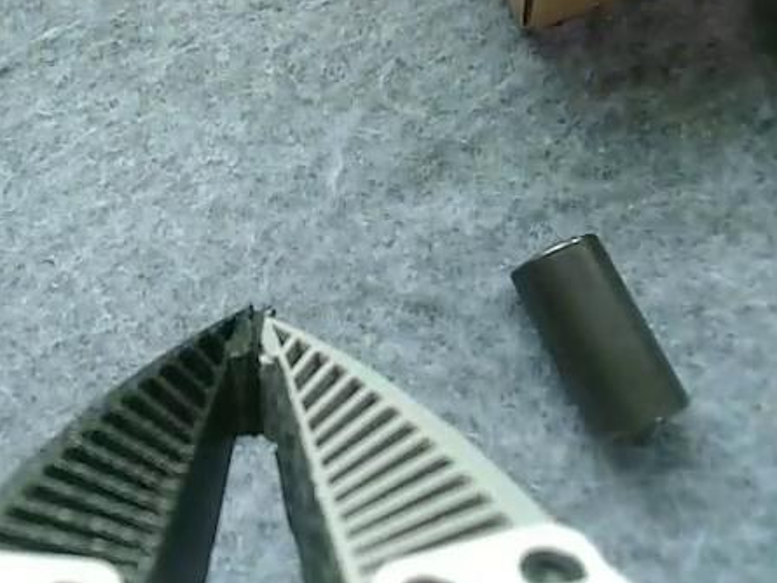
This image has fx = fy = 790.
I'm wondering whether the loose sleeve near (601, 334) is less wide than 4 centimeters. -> Yes
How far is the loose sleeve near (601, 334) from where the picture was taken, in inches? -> 5.4 inches
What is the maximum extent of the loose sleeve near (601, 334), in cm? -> 3.4 centimeters
